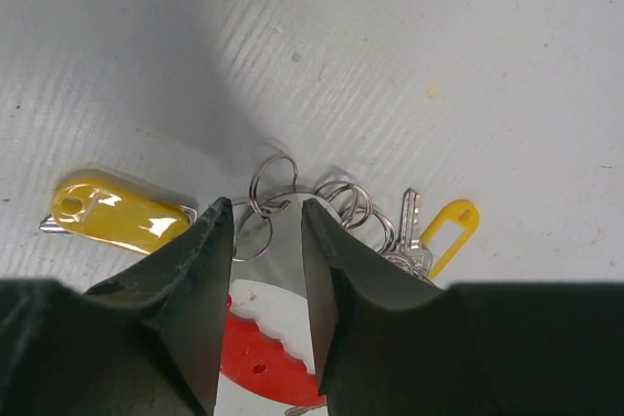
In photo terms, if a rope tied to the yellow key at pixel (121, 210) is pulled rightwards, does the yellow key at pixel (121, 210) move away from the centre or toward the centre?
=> Toward the centre.
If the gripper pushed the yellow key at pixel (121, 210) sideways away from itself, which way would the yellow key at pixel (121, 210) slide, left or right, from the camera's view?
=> Left.
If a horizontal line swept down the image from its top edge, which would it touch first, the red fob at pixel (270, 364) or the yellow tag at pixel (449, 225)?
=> The yellow tag.
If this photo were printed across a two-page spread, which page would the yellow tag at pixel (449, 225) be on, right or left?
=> Right.
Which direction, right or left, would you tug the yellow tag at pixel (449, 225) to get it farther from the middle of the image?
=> Right.
